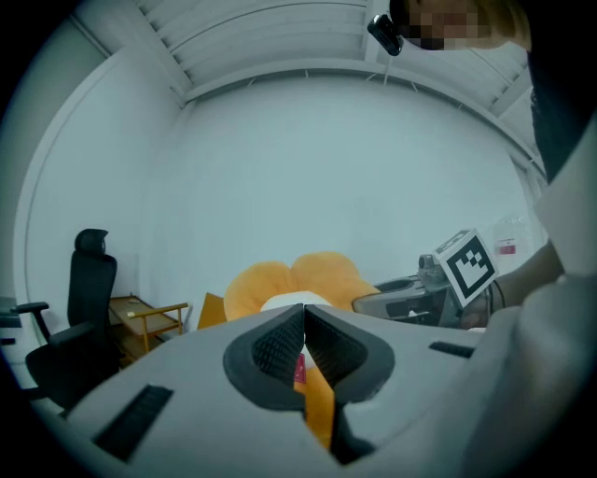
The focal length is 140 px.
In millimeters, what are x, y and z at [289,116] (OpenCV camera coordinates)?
(-73, -855, 818)

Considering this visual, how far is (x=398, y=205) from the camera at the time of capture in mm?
639

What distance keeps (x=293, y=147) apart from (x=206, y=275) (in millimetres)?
903

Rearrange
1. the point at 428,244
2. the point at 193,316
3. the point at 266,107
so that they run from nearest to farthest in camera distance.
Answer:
1. the point at 428,244
2. the point at 193,316
3. the point at 266,107

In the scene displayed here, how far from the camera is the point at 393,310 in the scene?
0.482 feet

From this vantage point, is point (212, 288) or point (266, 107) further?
point (266, 107)

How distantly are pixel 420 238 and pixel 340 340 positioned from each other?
2.625 feet

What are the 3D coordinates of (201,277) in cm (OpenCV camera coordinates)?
(-57.3, 23.6, 70.5)

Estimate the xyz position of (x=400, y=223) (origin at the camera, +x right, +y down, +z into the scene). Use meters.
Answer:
(0.508, -0.068, 0.625)

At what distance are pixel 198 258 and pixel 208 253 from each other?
85mm

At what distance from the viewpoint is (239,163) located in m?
0.793

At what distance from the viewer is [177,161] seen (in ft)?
2.866

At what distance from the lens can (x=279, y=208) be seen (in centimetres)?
71.4

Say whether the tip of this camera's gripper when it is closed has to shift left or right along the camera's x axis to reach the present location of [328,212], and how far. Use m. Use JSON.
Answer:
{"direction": "right", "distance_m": 0.134}

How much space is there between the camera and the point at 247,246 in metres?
0.702

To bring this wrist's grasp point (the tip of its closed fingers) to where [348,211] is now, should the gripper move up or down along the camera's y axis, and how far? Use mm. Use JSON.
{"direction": "up", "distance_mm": 180}

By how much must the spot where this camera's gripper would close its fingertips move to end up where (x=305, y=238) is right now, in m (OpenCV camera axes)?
(0.018, -0.046, 0.564)

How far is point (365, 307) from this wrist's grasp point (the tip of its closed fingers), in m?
0.107

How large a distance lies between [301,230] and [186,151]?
119.1 cm

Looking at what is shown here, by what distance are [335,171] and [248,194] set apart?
1.622ft

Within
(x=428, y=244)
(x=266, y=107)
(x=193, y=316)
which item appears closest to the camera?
(x=428, y=244)

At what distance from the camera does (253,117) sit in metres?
0.857

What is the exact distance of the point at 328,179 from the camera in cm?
70.8

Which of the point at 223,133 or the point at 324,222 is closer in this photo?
the point at 324,222

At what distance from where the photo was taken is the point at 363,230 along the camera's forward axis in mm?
647

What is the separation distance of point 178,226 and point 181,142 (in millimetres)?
846
